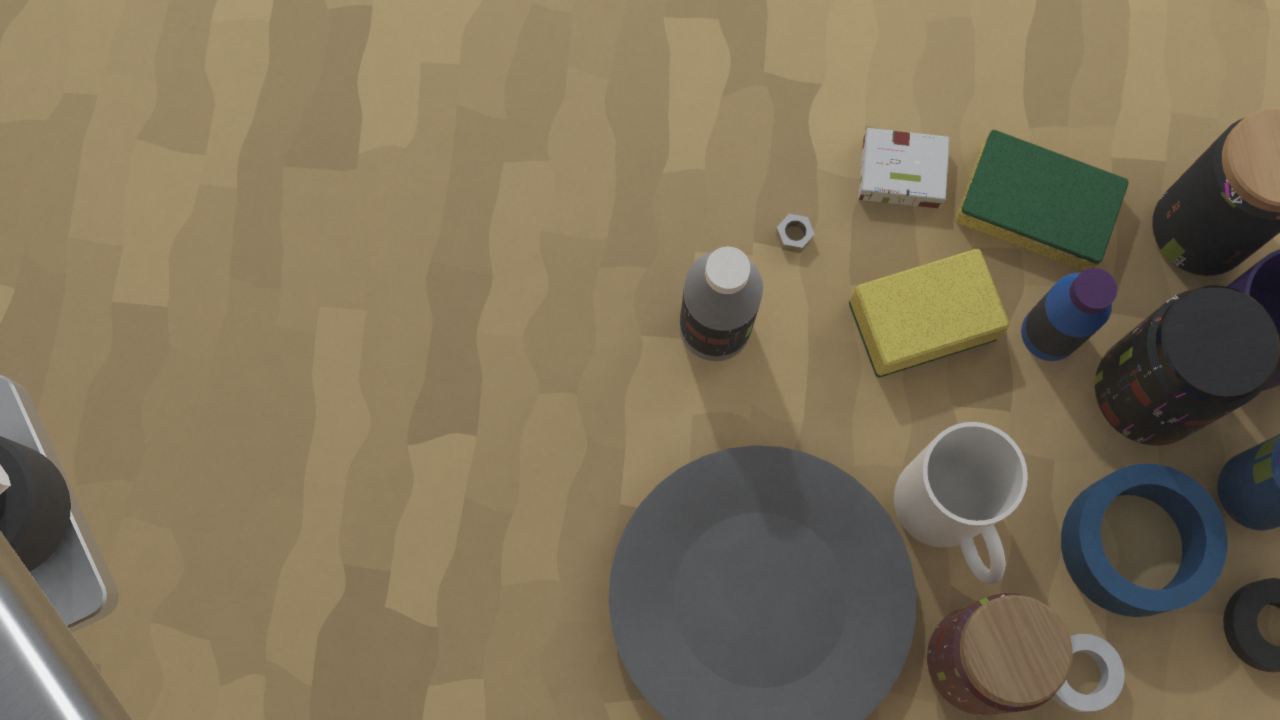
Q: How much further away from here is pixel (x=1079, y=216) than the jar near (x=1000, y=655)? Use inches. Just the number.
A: 6.7
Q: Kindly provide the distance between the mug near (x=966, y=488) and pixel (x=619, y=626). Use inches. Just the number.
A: 11.1
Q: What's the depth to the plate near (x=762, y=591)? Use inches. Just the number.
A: 43.8
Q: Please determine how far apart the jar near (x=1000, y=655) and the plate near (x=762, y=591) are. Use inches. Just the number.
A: 7.5
